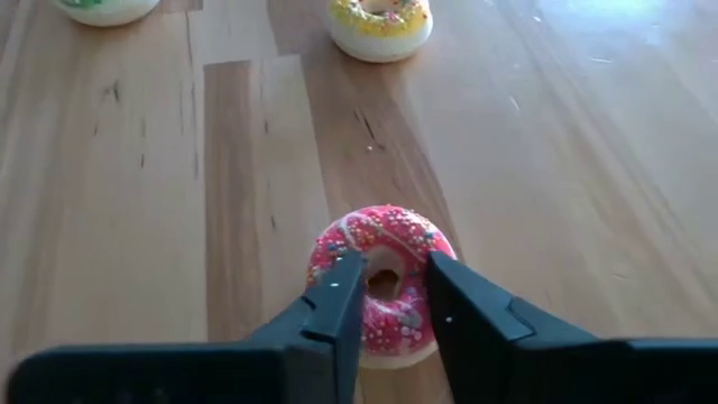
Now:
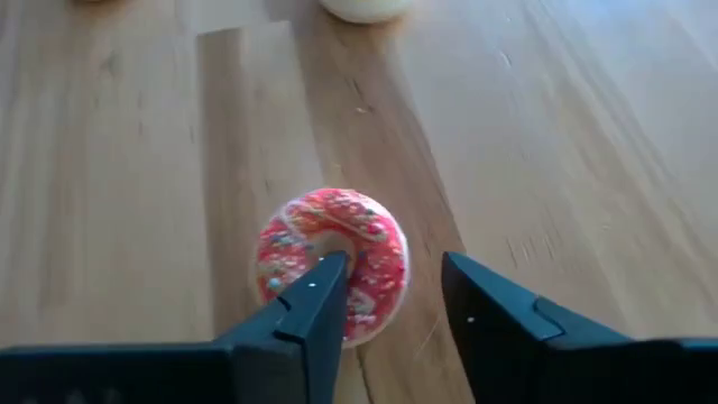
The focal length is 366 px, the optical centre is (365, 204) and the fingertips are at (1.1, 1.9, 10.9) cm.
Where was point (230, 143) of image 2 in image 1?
[232, 175]
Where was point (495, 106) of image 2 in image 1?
[505, 149]
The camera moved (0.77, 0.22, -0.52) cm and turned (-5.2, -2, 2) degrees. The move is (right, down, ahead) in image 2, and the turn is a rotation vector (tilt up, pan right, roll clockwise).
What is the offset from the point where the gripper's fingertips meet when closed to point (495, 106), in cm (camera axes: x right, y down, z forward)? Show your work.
In image 1: (505, 149)
Lens distortion: small
Without the rotation = (505, 149) rotated by (5.2, 2, -2) degrees = (520, 108)
Shift in x = 520 - 495 = 25 px
Pixels from centre = 520 - 365 = 155 px
Depth = (focal length · move right - pixels from centre · move ahead) / shift = (366 · 0.77 - 155 · (-0.52)) / 25 = (281.82 - (-80.6)) / 25 = 362.42 / 25 = 14.5 cm
Right of the camera = (x - centre x) · depth / focal length = (495 - 365) · 14.5 / 366 = 5.2 cm
Down from the camera = (y - centre y) · depth / focal length = (106 - 204) · 14.5 / 366 = -3.9 cm
Offset = (right, down, depth) - fingertips = (5.2, -3.9, 14.5) - (1.1, 1.9, 10.9) = (4.1, -5.8, 3.6) cm
If I closed now, would that point be between the fingertips? no
